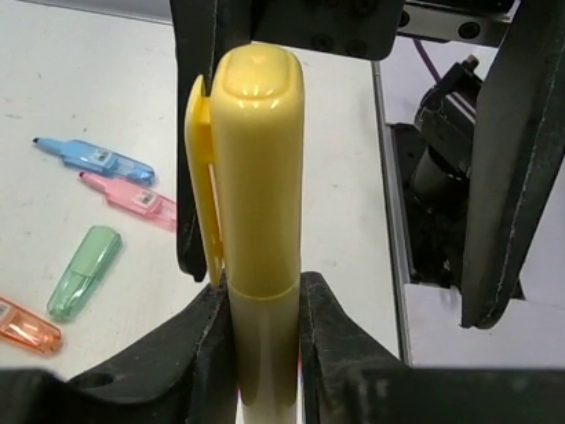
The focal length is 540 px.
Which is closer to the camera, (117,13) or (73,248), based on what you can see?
(73,248)

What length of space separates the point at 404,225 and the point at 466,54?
32.4 cm

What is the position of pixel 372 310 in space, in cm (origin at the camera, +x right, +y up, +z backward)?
(7.7, -8.4, -45.9)

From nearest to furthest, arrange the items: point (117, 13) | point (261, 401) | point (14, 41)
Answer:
point (261, 401)
point (14, 41)
point (117, 13)

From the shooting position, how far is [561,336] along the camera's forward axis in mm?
481

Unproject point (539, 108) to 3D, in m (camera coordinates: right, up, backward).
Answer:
(0.049, 0.020, -0.102)

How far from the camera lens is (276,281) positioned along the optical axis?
0.102m

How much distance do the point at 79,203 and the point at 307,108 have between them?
26.7 cm

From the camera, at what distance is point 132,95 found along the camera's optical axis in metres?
0.572

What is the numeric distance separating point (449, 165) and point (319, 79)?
22.0cm

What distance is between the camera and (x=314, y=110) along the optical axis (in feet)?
1.985

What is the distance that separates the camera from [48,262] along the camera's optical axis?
1.435 ft

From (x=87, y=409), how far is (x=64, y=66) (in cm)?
60.9

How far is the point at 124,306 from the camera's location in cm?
42.5

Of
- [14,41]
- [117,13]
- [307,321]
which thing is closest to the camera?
[307,321]

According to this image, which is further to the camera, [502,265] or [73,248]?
[73,248]

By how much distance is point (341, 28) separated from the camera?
154mm

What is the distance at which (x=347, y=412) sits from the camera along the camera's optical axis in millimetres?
33

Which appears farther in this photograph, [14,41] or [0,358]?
[14,41]

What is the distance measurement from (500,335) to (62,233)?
388 mm

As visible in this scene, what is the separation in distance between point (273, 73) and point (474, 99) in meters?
0.392

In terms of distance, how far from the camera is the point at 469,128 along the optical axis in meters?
0.431

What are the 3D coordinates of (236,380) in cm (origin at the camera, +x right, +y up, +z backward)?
(-0.7, -2.7, -8.7)
